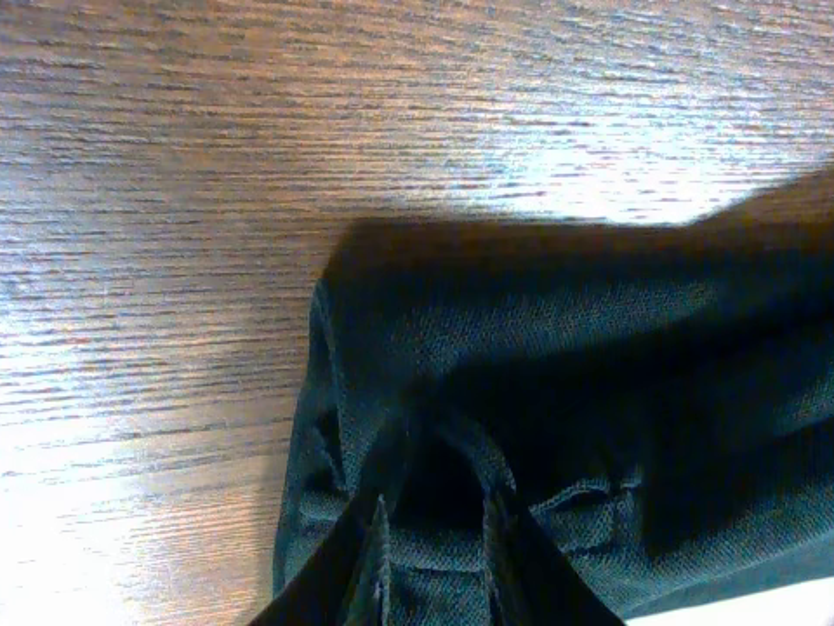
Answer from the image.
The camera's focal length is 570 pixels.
does the dark fabric at (730, 406) fall within 19 cm of gripper tips
True or false? Answer: True
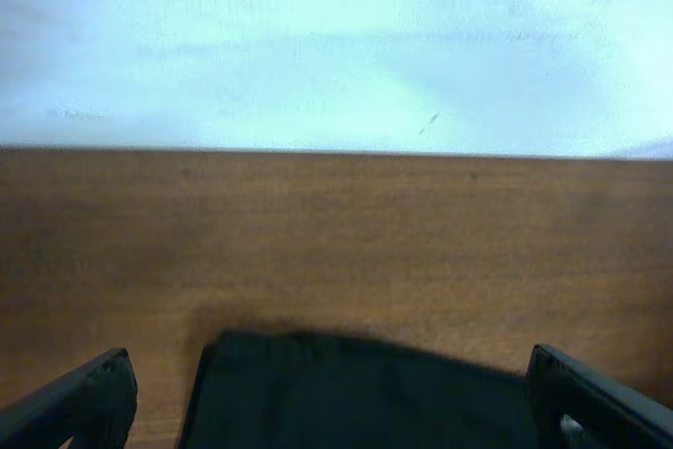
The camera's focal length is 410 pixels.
does the dark fabric at (303, 391) fall within 30 cm of gripper tips
True or false? Answer: True
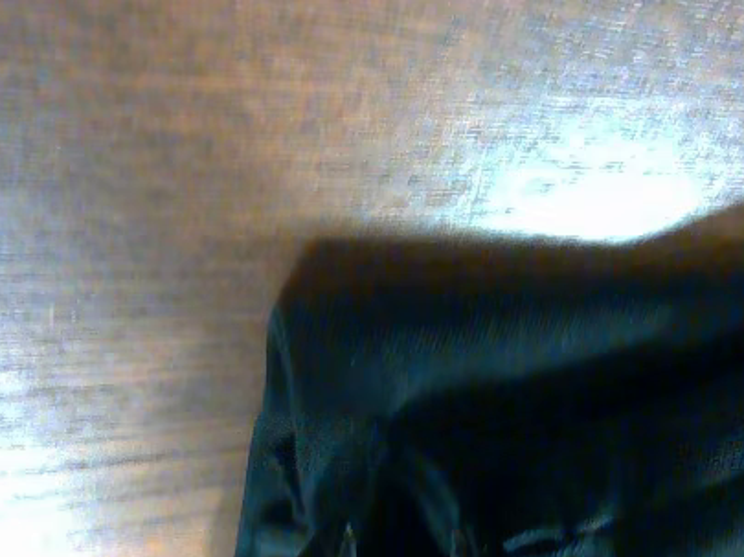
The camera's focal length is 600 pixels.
does the black fabric at (708, 438) fall within 4.3 cm of gripper tips
True or false? Answer: False
